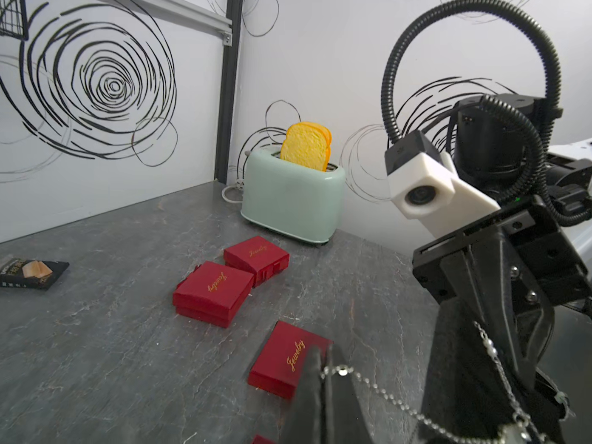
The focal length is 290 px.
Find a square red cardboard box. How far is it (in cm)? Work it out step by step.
Pixel: (211, 295)
Edges: (180, 282), (243, 302)
Size in pixels = √((243 − 180)² + (302 − 282)²) = 66 px
Actual size ≈ 9.3 cm
Depth = focal length × actual size / size in pixels = 290 × 9.3 / 66 = 40.9 cm
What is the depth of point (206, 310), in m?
0.395
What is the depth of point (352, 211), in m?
0.795
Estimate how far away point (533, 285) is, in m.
0.189
